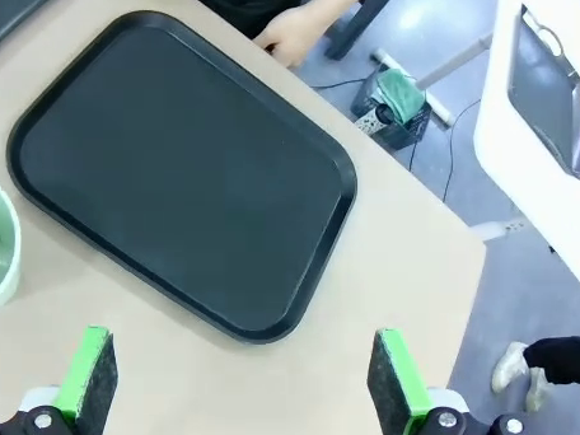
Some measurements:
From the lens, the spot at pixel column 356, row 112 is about 177 centimetres away.
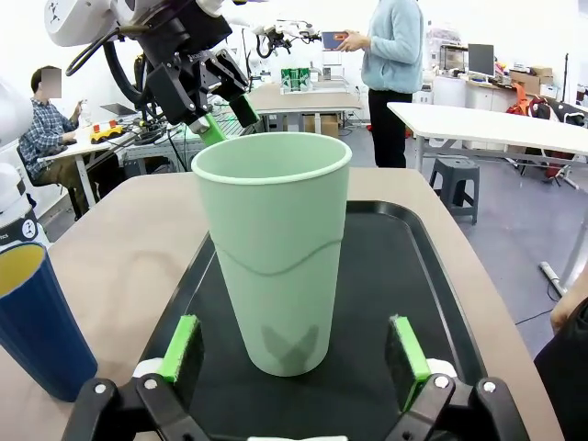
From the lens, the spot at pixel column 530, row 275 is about 163 centimetres away.
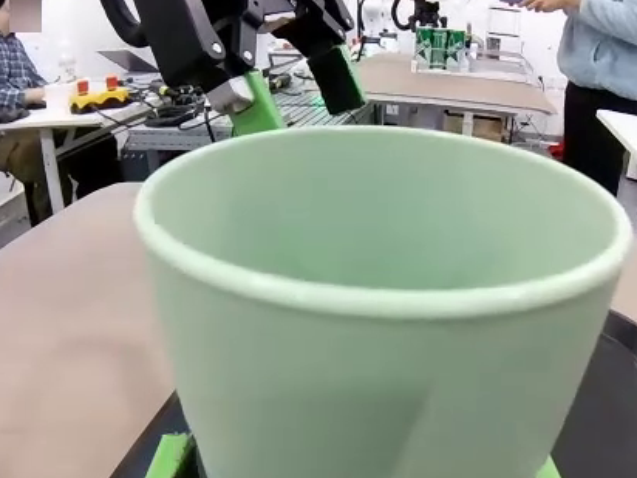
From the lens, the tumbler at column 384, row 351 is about 6 centimetres away.
